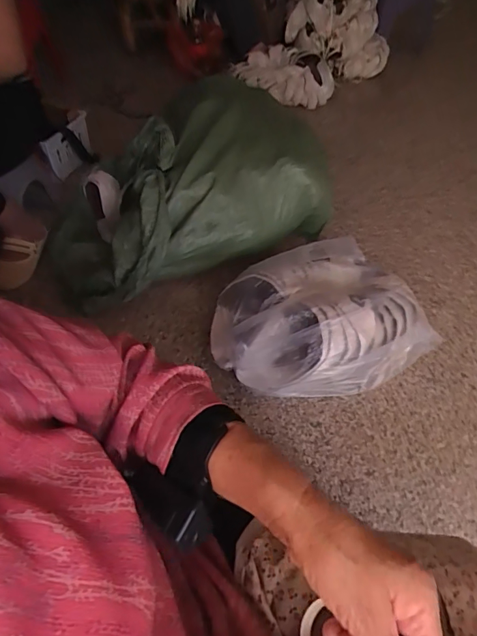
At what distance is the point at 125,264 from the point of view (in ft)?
3.27

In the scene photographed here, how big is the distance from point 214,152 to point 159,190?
15.5 cm

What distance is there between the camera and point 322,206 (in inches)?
43.72

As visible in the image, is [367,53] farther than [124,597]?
Yes

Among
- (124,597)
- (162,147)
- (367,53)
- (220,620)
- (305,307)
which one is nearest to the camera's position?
(124,597)

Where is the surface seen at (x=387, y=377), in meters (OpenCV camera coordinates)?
(0.334, 0.134, 0.953)

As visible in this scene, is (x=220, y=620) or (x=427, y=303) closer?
(x=220, y=620)

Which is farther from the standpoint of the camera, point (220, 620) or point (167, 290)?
point (167, 290)

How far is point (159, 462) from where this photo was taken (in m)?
0.32

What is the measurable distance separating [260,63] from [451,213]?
783 millimetres

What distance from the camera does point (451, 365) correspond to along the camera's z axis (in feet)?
3.29

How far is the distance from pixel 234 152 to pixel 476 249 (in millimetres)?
788

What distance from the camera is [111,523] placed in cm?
26.0

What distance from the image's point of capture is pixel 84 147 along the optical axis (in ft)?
4.41

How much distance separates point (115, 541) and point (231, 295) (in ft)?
2.33

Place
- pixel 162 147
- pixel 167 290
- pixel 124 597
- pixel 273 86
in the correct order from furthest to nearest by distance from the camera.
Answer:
pixel 273 86
pixel 167 290
pixel 162 147
pixel 124 597

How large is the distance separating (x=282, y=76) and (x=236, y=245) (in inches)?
29.05

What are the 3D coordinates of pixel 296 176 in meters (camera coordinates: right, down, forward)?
(0.139, -0.339, 1.021)

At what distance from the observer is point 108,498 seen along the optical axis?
0.27m

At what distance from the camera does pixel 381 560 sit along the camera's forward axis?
244 mm

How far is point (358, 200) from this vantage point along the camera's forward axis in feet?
4.45

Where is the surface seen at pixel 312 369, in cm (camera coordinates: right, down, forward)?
(14.5, 10.1, 83.5)

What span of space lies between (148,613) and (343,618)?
112 millimetres
